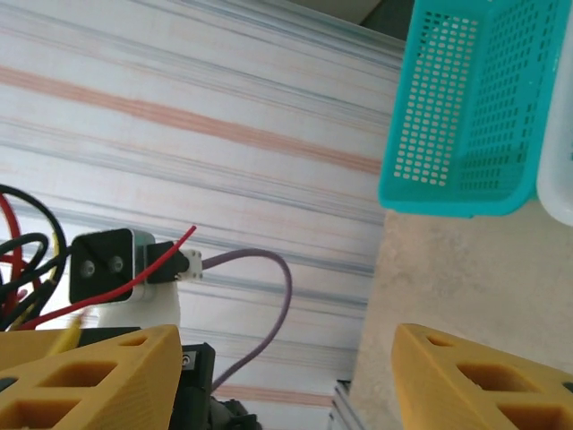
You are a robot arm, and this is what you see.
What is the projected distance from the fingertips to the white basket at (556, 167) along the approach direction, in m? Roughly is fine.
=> 0.18 metres
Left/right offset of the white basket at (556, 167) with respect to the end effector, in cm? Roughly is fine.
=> 20 centimetres to the right
